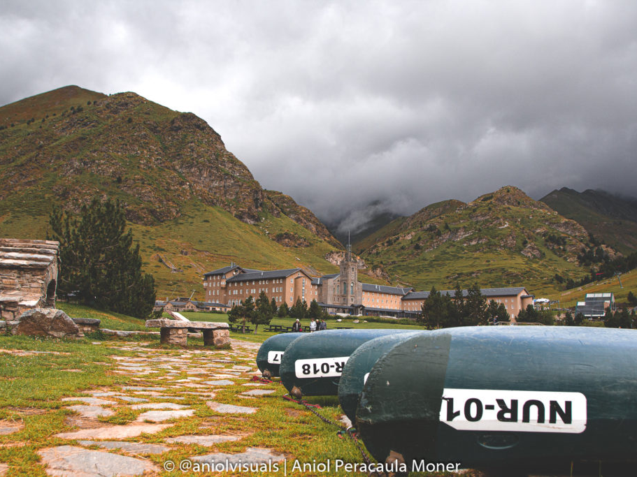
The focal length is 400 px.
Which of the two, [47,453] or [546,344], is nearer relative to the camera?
[546,344]

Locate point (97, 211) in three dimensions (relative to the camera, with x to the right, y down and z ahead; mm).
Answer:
(-15808, -1878, 28518)

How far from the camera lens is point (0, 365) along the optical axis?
8.18 m

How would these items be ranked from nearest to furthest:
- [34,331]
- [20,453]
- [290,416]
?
[20,453], [290,416], [34,331]

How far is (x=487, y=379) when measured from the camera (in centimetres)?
310

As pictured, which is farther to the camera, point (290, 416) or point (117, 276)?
point (117, 276)

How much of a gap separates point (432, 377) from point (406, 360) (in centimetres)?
24

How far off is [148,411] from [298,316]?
68833mm

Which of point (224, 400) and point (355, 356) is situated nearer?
point (355, 356)

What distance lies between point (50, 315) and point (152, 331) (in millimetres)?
6356

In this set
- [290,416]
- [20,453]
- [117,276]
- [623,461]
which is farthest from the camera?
[117,276]

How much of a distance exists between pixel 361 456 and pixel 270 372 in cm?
542

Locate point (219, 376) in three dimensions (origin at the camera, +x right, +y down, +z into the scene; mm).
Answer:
(-2519, 3496, 10151)

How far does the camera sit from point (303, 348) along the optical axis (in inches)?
284

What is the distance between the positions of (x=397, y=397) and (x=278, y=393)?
541 centimetres

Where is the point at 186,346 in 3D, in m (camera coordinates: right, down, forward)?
(-5.59, 4.56, 16.90)

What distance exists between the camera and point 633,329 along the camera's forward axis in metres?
3.92

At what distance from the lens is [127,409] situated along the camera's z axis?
5.92 metres

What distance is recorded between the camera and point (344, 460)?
13.8ft

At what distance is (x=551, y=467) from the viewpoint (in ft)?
10.2

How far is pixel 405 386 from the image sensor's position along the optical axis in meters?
3.19

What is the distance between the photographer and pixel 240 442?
4.64 m

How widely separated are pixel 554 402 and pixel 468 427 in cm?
67
